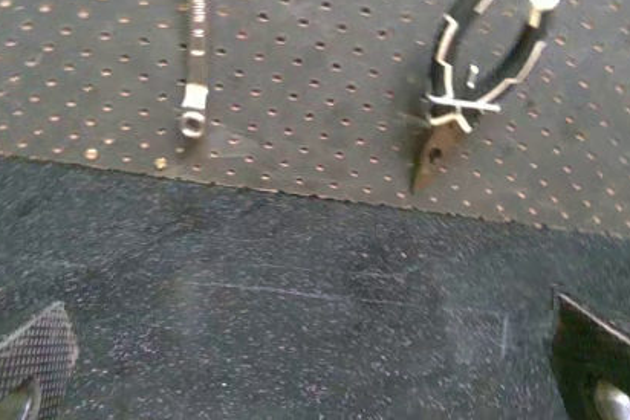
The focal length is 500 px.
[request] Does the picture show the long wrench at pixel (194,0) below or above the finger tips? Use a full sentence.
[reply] In the picture, the long wrench at pixel (194,0) is above the finger tips.
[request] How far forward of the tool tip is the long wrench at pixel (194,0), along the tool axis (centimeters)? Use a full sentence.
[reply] To be level with the long wrench at pixel (194,0), the gripper must still advance 23.6 cm.
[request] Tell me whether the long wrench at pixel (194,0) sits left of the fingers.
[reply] yes
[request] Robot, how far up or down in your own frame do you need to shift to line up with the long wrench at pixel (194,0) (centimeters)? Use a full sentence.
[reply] To line the gripper up with the long wrench at pixel (194,0) in its own frame, it must move 1.9 cm up.
